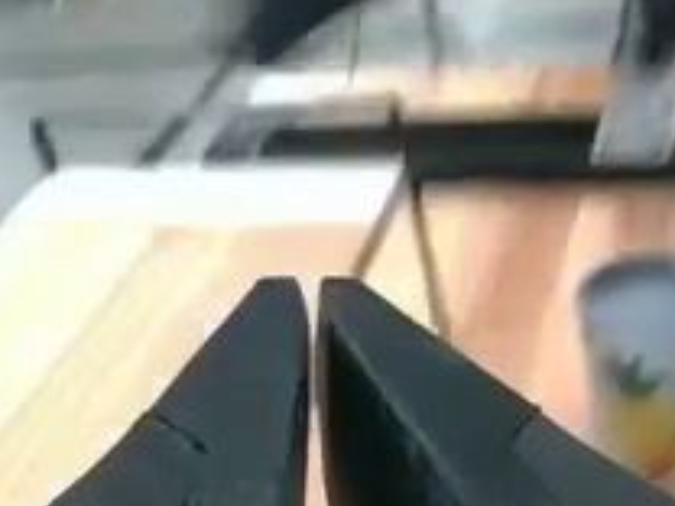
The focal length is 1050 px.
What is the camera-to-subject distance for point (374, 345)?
0.089 metres

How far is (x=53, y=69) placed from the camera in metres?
3.628

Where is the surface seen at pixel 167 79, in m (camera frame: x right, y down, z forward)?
(-0.560, -0.565, 3.356)

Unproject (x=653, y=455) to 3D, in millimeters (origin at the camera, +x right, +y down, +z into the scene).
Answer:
(135, 86, 486)

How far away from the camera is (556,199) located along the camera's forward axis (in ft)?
2.333

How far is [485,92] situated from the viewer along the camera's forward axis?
837 mm

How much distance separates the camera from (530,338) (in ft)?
1.970

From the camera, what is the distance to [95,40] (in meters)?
3.796

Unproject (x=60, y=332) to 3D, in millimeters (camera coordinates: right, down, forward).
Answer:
(-115, 33, 427)

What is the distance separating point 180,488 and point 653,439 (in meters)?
0.444

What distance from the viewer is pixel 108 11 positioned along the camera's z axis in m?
4.049

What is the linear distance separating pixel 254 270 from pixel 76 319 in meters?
0.077

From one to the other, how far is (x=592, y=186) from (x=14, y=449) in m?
0.456

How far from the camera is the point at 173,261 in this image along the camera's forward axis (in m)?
0.455

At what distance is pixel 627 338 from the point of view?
0.466 meters
